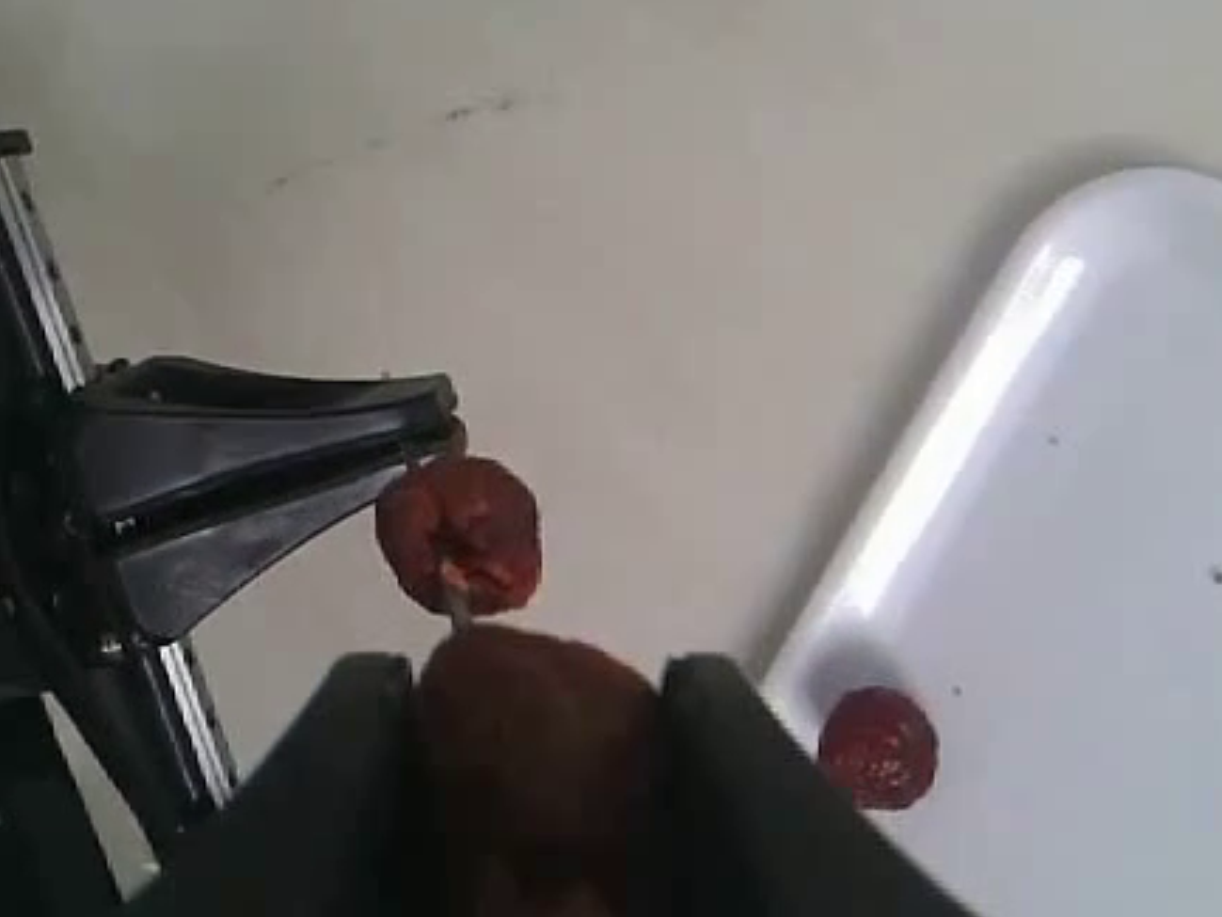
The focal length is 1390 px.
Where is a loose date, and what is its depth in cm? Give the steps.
Pixel: (879, 749)
Opposite edges: (835, 702), (925, 792)
Size in pixels = sqrt((925 - 835)**2 + (792 - 702)**2) = 127 px
Physical size ~ 2.6 cm
Depth = focal length * physical size / size in pixels = 1390 * 2.6 / 127 = 28.5 cm
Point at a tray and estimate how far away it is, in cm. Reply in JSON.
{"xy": [1214, 596], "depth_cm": 27.5}
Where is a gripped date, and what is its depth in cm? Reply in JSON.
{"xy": [531, 836], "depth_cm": 10.2}
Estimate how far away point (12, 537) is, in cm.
30.7
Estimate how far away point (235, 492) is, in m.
0.29
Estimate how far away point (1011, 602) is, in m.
0.31
